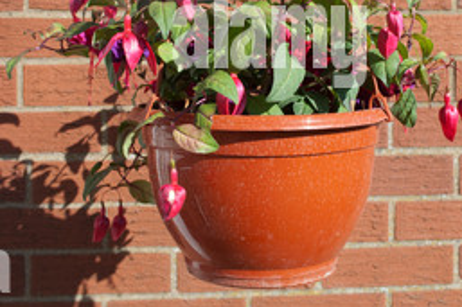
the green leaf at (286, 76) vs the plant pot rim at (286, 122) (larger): the plant pot rim
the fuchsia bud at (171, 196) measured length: 0.06 m
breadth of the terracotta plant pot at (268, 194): 0.28 m
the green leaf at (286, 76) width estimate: 0.04 m
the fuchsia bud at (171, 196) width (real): 0.03 m
